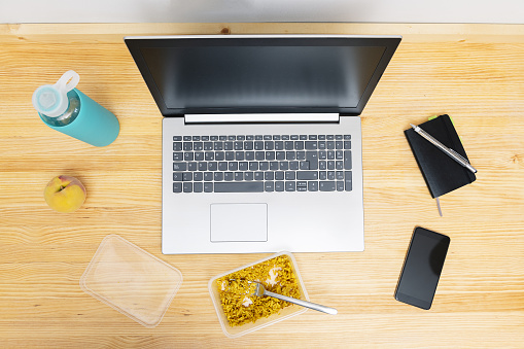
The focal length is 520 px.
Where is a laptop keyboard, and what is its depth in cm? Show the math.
Position in the image: (262, 164)
Endpoints: (173, 164), (350, 162)
Span in the image = sqrt((350 - 173)^2 + (164 - 162)^2) = 177 px
Real span ≈ 32.7 cm
Depth = focal length * real span / span in the image = 520 * 32.7 / 177 = 96.1 cm
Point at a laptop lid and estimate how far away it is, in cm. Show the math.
Position in the image: (260, 72)
Endpoints: (141, 72), (386, 66)
Span in the image = sqrt((386 - 141)^2 + (72 - 66)^2) = 245 px
Real span ≈ 39.0 cm
Depth = focal length * real span / span in the image = 520 * 39.0 / 245 = 82.8 cm
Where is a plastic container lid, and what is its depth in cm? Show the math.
Position in the image: (131, 280)
Endpoints: (93, 258), (170, 303)
Span in the image = sqrt((170 - 93)^2 + (303 - 258)^2) = 89 px
Real span ≈ 16.5 cm
Depth = focal length * real span / span in the image = 520 * 16.5 / 89 = 96.4 cm
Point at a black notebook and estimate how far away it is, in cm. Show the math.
Position in the image: (437, 159)
Endpoints: (427, 121), (451, 190)
Span in the image = sqrt((451 - 427)^2 + (190 - 121)^2) = 73 px
Real span ≈ 13.6 cm
Depth = focal length * real span / span in the image = 520 * 13.6 / 73 = 96.9 cm
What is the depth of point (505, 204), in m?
0.973
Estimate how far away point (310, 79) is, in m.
0.853
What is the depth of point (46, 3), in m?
0.892
